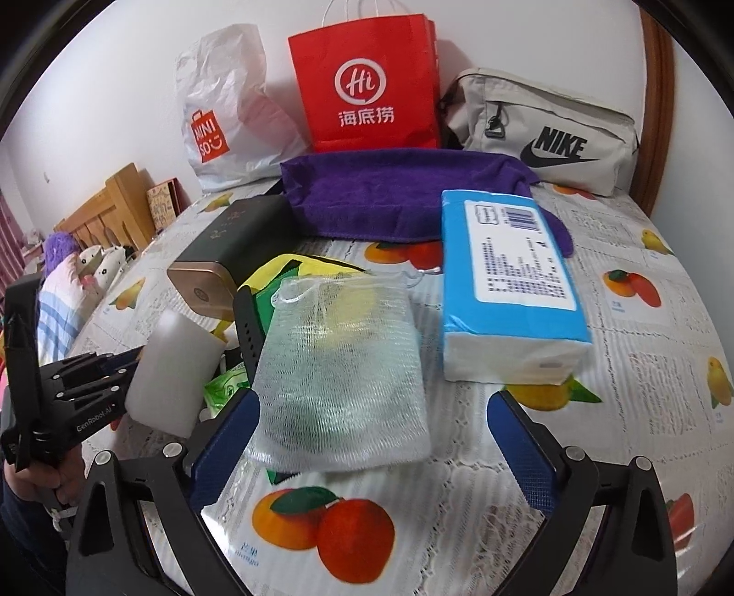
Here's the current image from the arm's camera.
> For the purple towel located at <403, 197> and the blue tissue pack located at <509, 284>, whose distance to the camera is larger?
The purple towel.
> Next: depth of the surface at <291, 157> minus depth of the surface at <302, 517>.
~0.327 m.
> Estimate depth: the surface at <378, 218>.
~0.266 m.
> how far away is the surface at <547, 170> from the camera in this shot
~0.347 m.
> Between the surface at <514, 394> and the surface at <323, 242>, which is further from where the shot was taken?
The surface at <323, 242>.
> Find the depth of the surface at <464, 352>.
~0.148 m.
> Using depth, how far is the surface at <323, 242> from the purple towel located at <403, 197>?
~0.125 m.
